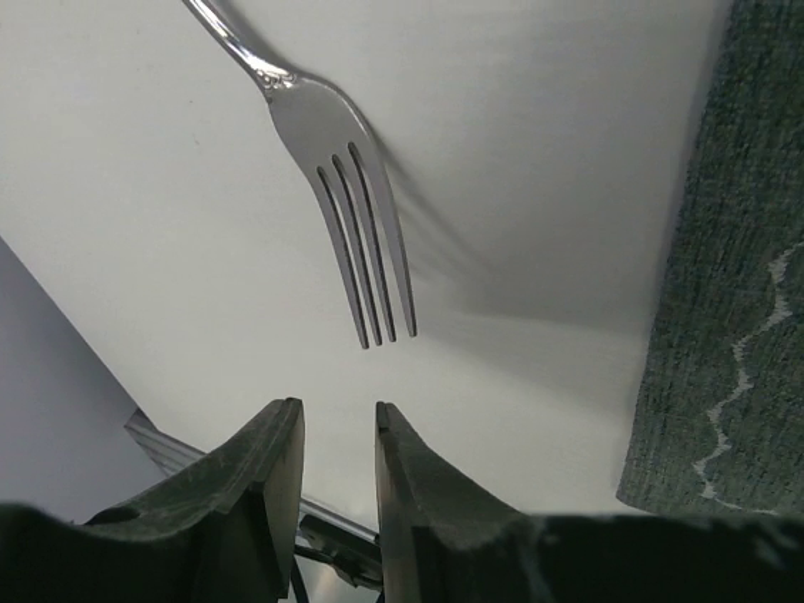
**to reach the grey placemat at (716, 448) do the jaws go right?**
yes

